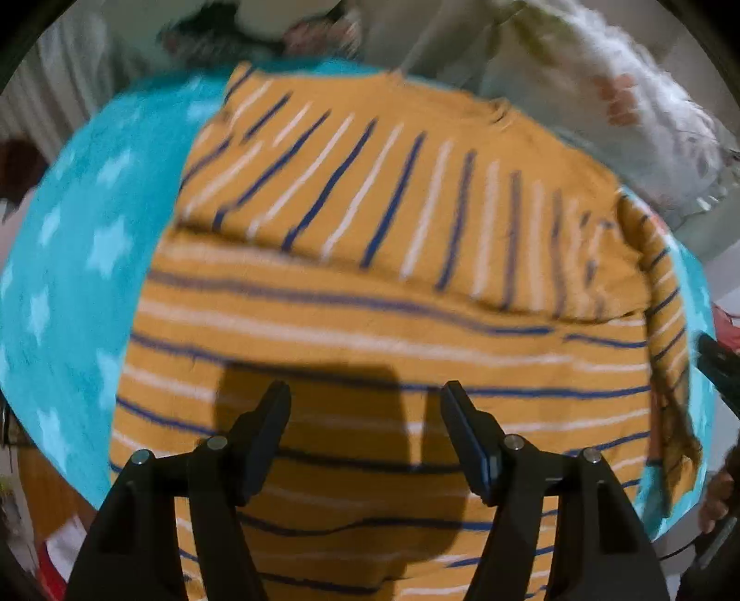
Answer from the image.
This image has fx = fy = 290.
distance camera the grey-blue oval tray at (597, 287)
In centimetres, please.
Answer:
Not in the image
